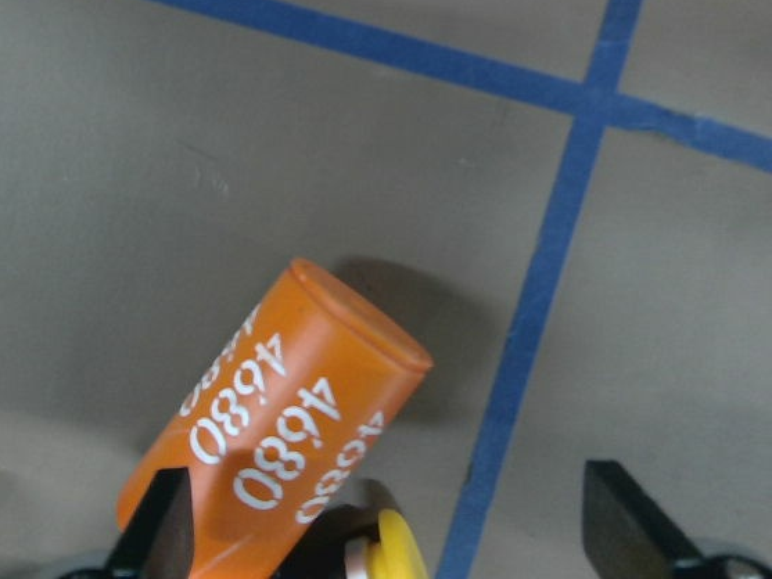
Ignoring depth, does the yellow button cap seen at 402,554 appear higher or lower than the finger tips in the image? lower
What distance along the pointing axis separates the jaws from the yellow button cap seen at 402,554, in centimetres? approximately 1.4 centimetres
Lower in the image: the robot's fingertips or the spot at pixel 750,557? the spot at pixel 750,557
